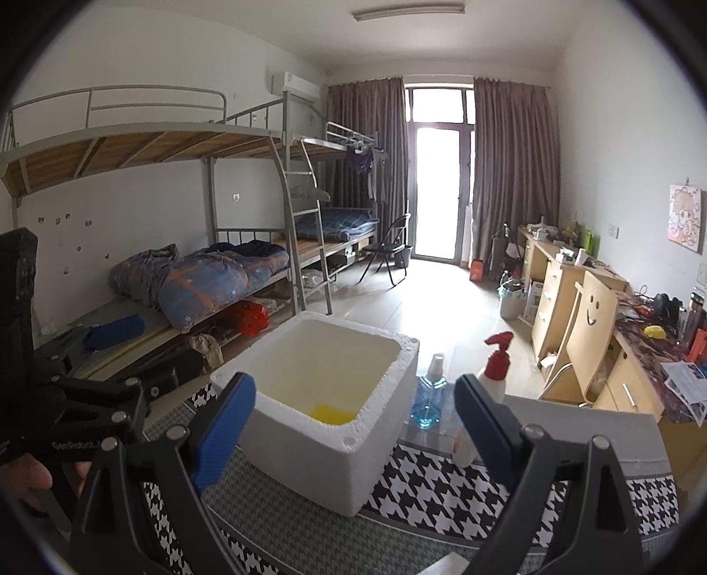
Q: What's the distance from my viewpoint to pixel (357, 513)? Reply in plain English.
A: The distance between the lens and pixel (357, 513) is 25.1 centimeters.
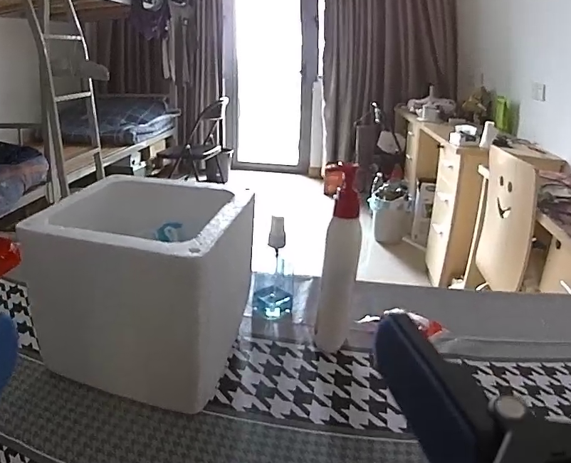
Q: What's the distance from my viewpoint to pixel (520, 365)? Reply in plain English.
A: The distance between the lens and pixel (520, 365) is 43.9 centimeters.
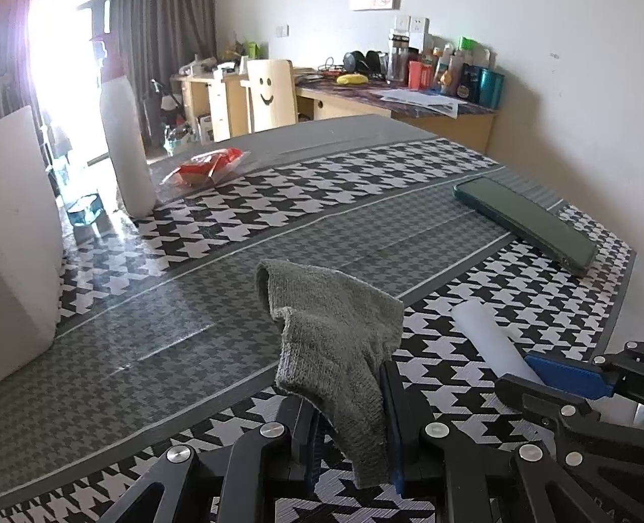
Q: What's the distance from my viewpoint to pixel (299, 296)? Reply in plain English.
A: The distance between the lens and pixel (299, 296) is 10.9 centimeters.
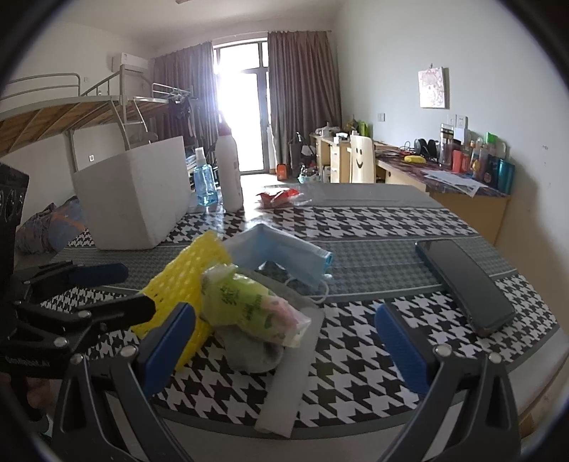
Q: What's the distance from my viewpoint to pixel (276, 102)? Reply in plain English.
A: The distance between the lens and pixel (276, 102) is 314.9 centimeters.
